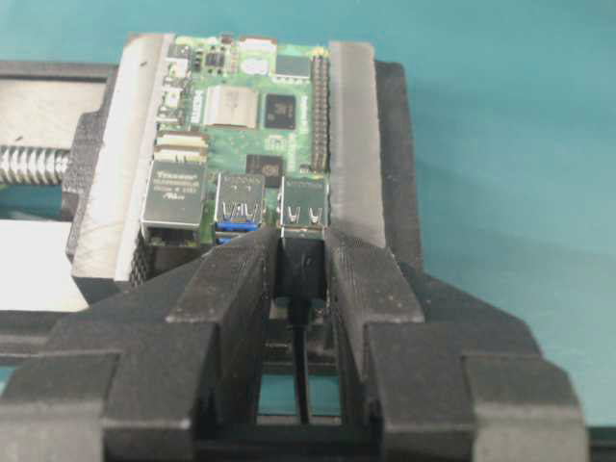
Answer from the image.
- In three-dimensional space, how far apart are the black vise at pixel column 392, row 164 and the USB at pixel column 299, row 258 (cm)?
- 5.7 cm
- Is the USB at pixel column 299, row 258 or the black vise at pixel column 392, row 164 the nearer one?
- the USB
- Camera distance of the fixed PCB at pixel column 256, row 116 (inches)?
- 8.2 in
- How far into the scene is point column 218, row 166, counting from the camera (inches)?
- 7.8 in
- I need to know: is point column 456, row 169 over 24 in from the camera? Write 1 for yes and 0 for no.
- 0
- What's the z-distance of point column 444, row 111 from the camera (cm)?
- 29.9 cm
